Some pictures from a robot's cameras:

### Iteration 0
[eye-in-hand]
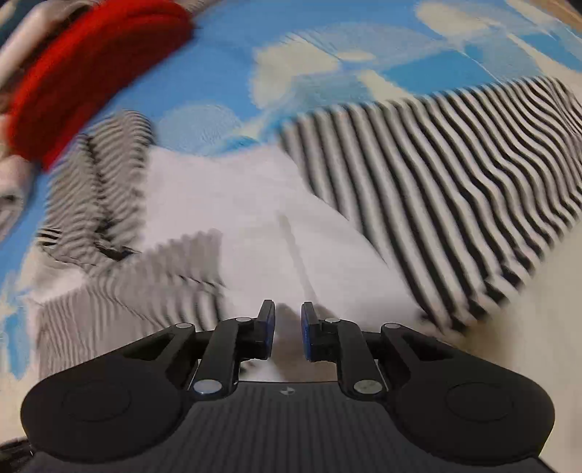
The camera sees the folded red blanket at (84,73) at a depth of 40cm.
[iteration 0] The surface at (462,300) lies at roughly 15cm from the camera.
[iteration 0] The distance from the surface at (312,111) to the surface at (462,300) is 22cm.

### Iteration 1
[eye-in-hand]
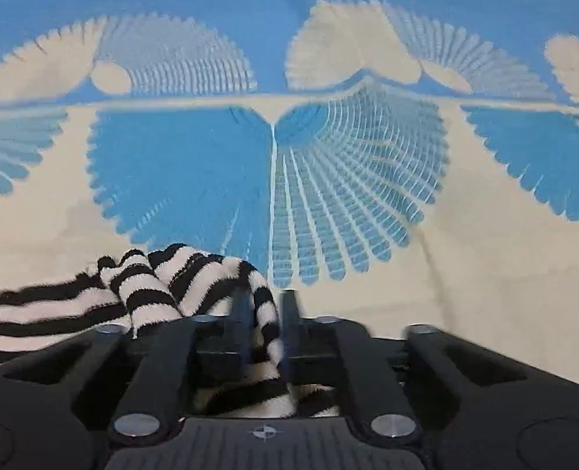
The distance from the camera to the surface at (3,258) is 22cm.

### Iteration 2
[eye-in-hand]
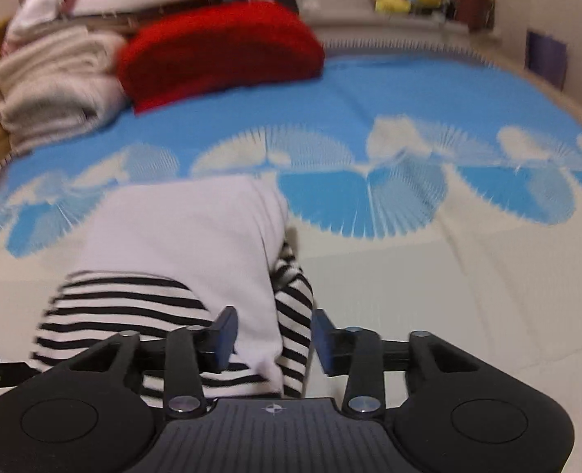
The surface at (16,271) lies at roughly 37cm from the camera.
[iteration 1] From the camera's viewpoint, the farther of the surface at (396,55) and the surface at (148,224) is the surface at (396,55).
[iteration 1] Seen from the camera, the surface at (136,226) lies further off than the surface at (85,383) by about 18cm.
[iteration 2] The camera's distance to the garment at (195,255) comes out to 25cm.
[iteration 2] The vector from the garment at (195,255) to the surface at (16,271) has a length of 41cm.
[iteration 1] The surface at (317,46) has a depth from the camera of 36cm.
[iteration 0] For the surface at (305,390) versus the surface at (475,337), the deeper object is the surface at (475,337).
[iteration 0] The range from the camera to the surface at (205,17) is 57cm.
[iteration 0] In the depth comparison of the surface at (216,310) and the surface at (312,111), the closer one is the surface at (216,310).
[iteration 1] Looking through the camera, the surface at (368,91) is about 32cm away.
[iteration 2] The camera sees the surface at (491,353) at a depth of 23cm.
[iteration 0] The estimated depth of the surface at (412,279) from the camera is 16cm.
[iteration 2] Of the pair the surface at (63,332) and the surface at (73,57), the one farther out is the surface at (73,57).
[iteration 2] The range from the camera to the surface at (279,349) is 22cm.
